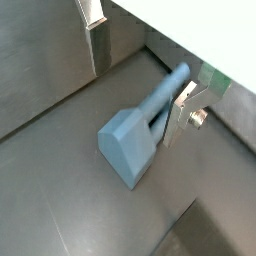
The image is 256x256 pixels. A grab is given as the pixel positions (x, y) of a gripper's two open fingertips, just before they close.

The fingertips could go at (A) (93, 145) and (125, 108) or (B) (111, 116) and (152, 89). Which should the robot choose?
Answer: A

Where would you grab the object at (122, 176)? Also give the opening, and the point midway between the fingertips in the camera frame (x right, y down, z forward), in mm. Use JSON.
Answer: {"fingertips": [[102, 176], [145, 113]], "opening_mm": 86, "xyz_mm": [2, 13, 194]}

